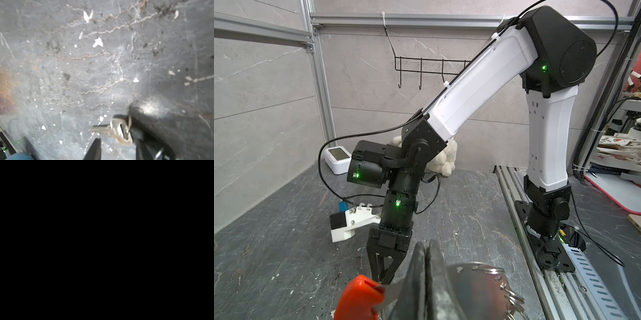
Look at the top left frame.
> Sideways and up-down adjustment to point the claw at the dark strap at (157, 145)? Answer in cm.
right 3.2, then down 0.3
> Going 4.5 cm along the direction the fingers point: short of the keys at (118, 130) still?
No
